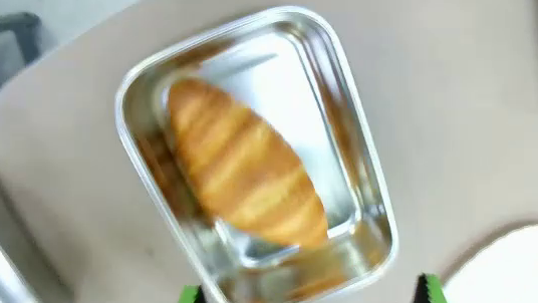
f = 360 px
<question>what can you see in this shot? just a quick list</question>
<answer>bread, shiny metal tray, part of a round white thing, green gripper tips, light tabletop</answer>
<question>Looking at the picture, what's the actual width of the bread located at column 244, row 163?</question>
<answer>6.7 cm.</answer>
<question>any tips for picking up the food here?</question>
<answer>grip it gently so it doesn't get squashed</answer>
<question>The bread located at column 244, row 163 — real length?</question>
<answer>12.9 cm.</answer>
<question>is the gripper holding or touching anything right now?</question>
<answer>no, nothing</answer>
